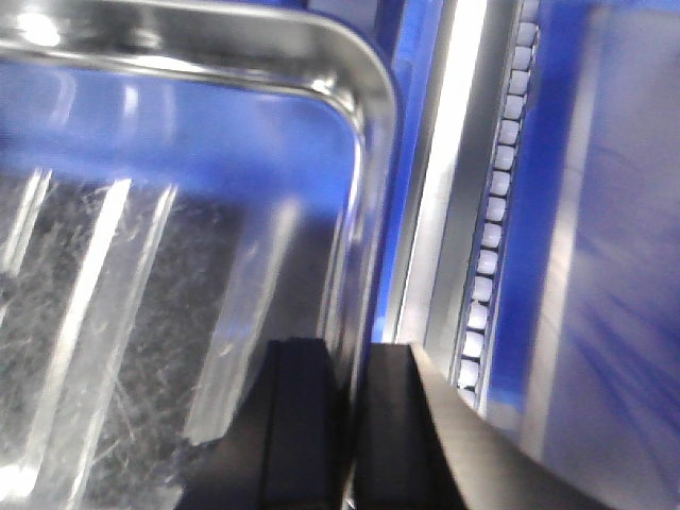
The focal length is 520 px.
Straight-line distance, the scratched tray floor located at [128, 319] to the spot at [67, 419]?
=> Roughly 3.9 centimetres.
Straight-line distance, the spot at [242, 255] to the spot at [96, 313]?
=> Roughly 5.7 centimetres.
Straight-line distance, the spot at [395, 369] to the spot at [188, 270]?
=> Roughly 11.1 centimetres.
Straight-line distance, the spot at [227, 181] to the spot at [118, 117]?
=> Roughly 4.6 centimetres.
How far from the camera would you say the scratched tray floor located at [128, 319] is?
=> Roughly 19.2 centimetres.
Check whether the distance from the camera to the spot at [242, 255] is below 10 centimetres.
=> No.
